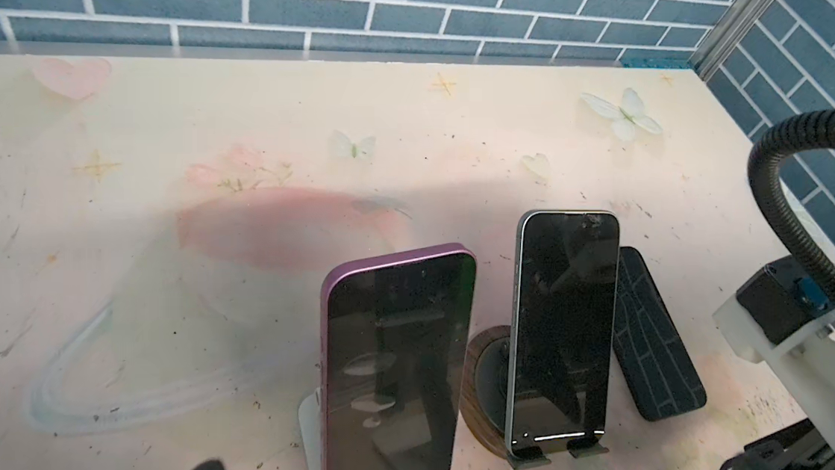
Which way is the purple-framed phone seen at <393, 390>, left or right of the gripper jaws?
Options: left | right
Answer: left
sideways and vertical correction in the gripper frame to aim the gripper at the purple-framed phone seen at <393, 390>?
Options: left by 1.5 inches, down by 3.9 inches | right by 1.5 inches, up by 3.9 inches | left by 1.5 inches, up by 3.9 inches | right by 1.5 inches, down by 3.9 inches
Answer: left by 1.5 inches, down by 3.9 inches
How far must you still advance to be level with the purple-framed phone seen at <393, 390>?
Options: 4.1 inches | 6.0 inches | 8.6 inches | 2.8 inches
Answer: 4.1 inches
